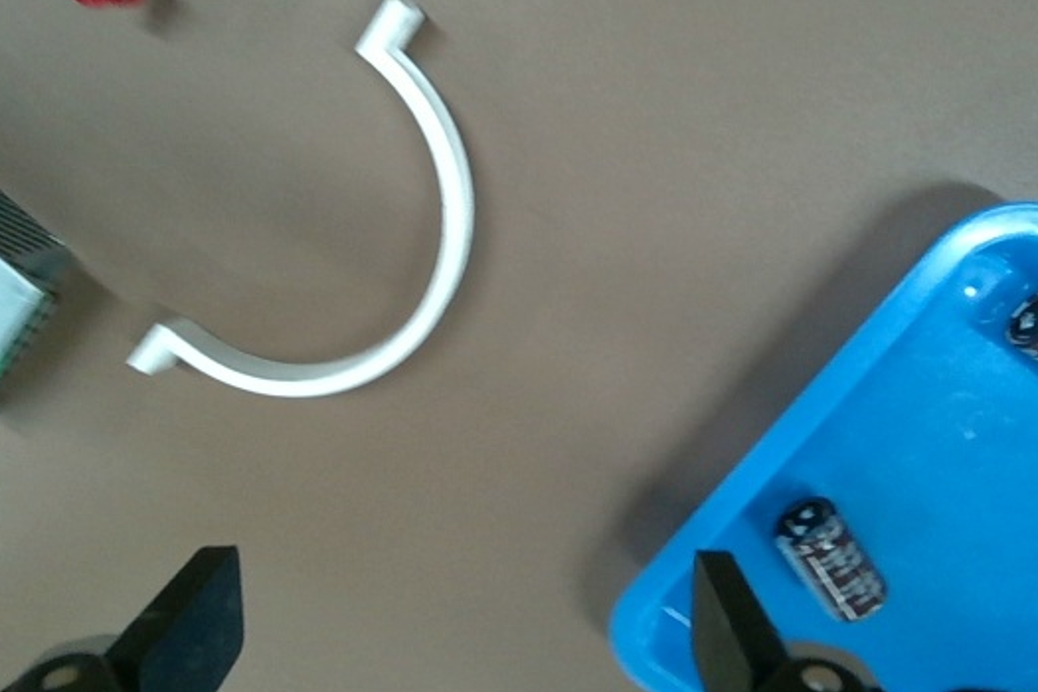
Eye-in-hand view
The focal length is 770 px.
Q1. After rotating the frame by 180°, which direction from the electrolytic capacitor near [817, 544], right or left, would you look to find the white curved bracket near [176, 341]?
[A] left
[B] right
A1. [B]

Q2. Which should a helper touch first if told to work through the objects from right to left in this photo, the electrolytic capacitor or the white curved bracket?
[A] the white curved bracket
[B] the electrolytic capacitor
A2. [B]

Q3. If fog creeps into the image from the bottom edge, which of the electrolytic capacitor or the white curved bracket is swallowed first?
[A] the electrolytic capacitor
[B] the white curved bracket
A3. [A]

